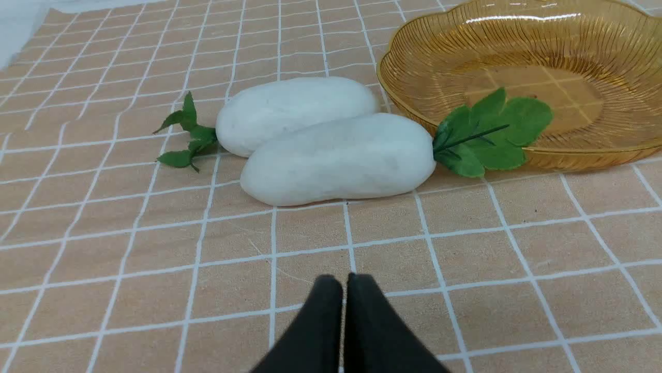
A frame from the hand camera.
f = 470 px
I want to know how far the spot at x=117, y=184 is from the camera. -> From where the picture was taken, the spot at x=117, y=184 is about 0.35 m away.
What's the distance from my viewpoint to the spot at x=23, y=303? -> In camera coordinates, the spot at x=23, y=303 has a depth of 0.27 m.
Work out which of the spot at x=525, y=286 and the spot at x=94, y=19 is closer to the camera. -> Between the spot at x=525, y=286 and the spot at x=94, y=19, the lens is nearest to the spot at x=525, y=286.
Camera distance of the spot at x=636, y=73? -> From where the picture was taken, the spot at x=636, y=73 is about 0.38 m away.
How far from the camera would you say the spot at x=331, y=284 is? -> The camera is separated from the spot at x=331, y=284 by 0.11 m.
the depth at the spot at x=11, y=195? -> From the viewpoint of this photo, the spot at x=11, y=195 is 0.35 m away.
